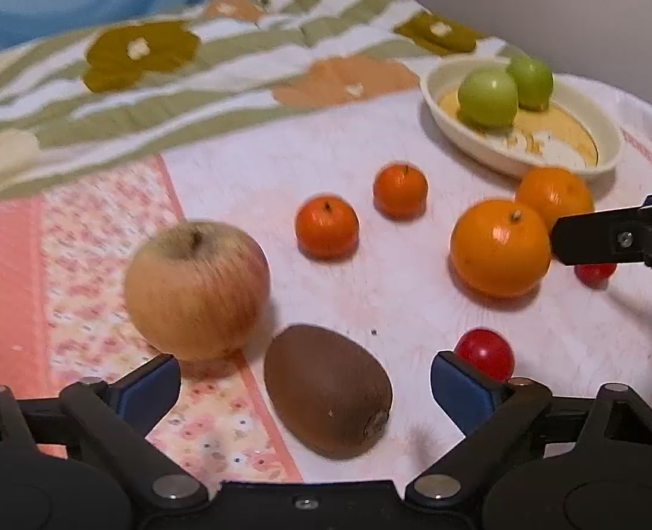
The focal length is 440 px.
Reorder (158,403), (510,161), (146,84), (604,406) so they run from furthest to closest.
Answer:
(146,84)
(510,161)
(158,403)
(604,406)

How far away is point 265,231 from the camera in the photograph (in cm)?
28.3

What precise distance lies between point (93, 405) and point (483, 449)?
8.1cm

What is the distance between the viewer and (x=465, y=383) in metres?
0.118

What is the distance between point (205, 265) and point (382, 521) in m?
0.149

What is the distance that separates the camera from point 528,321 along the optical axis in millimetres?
243

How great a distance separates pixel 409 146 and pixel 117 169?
0.238m

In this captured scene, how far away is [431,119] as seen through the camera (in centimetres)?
37.7

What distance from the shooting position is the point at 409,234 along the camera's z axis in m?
0.286

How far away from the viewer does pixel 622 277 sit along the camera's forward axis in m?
0.266

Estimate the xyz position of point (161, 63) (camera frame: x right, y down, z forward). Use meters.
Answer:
(-0.321, -0.397, 0.765)

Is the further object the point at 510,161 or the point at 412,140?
the point at 412,140

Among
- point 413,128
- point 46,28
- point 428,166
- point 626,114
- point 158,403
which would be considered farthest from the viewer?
point 46,28

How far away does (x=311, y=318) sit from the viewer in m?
0.242

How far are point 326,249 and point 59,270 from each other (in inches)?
7.03

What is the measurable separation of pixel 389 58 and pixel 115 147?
0.538 meters

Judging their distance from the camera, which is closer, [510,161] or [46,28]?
[510,161]

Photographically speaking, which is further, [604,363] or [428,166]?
[428,166]

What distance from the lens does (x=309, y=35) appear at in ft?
2.733

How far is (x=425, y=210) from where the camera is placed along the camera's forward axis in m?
0.301

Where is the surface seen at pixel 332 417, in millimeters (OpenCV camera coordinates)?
(3, 62, 172)

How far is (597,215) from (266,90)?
69.7cm

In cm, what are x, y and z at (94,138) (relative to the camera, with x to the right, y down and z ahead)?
(-38.5, -21.1, 64.8)
